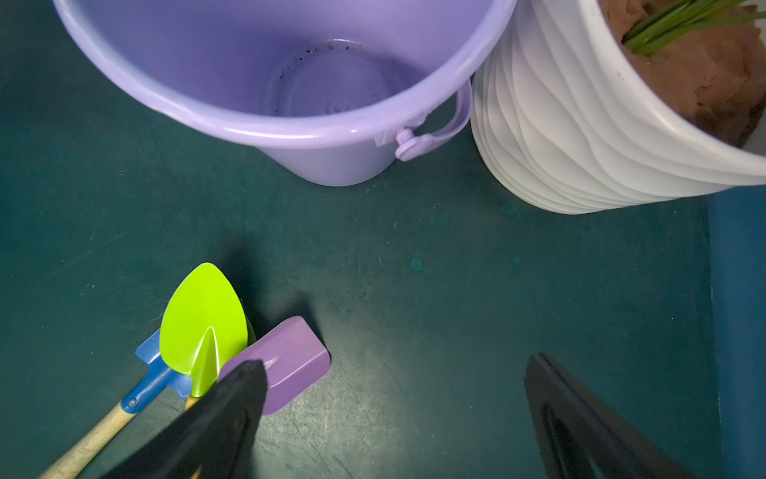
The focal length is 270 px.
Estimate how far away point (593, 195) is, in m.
0.20
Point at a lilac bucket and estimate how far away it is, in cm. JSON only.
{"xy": [309, 80], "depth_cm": 29.1}
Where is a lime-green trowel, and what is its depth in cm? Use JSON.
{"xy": [203, 331], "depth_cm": 24.1}
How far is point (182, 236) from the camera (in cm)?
26.5
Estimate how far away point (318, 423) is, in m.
0.26
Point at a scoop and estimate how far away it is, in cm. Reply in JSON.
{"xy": [293, 355], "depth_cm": 24.9}
